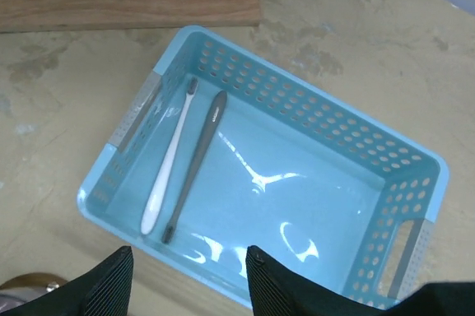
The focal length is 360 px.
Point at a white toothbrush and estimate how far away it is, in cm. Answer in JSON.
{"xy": [168, 161], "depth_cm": 39.1}
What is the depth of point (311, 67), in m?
0.444
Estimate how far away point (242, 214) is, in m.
0.392
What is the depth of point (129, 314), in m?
0.356
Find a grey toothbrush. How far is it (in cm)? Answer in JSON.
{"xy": [196, 161], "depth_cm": 39.4}
